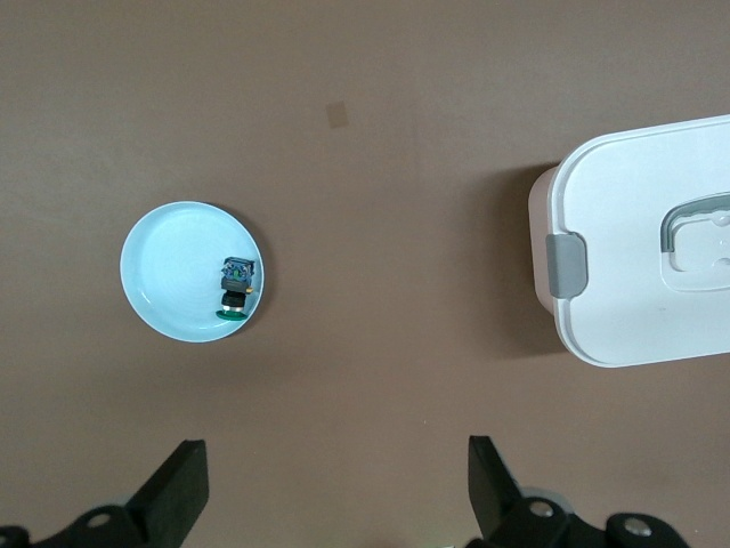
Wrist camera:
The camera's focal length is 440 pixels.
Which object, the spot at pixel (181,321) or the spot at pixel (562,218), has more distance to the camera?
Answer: the spot at pixel (181,321)
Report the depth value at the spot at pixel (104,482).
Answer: about 64.6 cm
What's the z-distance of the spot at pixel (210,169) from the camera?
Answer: about 56.5 cm
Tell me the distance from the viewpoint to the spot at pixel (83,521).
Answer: about 10.2 cm
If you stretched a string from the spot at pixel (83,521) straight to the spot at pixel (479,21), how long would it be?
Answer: about 60.4 cm
